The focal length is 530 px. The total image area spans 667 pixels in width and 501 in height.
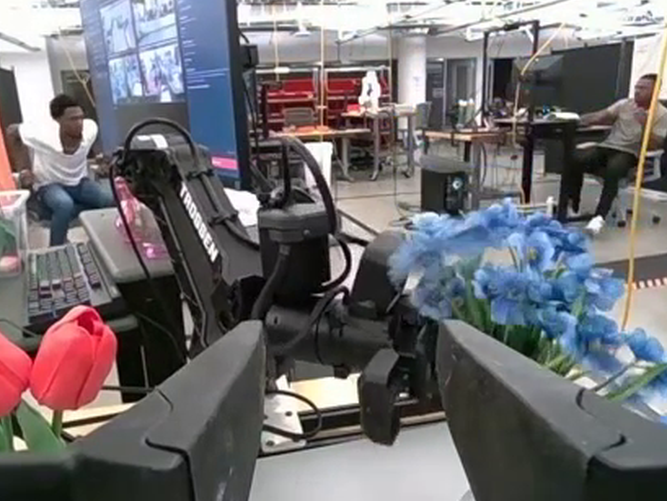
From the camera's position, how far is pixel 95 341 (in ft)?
0.703

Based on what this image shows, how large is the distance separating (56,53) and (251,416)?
5.580m

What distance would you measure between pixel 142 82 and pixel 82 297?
1.532 feet

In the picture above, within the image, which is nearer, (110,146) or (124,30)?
(124,30)

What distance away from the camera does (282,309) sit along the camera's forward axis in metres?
0.423

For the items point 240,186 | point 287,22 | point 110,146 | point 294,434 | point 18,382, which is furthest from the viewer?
point 287,22

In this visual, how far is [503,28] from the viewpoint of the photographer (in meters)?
4.992

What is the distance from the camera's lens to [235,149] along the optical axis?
830mm

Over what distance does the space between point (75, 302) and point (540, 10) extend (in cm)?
533.2

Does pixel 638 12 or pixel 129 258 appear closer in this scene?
pixel 129 258

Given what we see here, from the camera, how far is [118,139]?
48.07 inches

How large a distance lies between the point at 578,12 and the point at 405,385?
5.650m

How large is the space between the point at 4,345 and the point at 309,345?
0.781 ft

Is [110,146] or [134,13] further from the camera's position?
[110,146]

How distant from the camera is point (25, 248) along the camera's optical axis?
1.106 metres

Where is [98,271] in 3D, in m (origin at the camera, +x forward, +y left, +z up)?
(0.952, 0.438, -0.040)

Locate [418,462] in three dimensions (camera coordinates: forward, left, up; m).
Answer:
(0.583, -0.092, -0.234)

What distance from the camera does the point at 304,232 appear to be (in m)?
0.397

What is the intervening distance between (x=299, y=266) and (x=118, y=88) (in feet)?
3.122

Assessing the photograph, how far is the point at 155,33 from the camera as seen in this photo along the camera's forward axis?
0.958 meters

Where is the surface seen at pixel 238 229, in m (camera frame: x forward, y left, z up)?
(0.482, 0.088, 0.019)

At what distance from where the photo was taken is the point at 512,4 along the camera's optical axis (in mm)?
5074

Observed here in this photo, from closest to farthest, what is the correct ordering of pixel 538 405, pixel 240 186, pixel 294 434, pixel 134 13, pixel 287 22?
pixel 538 405 < pixel 294 434 < pixel 240 186 < pixel 134 13 < pixel 287 22
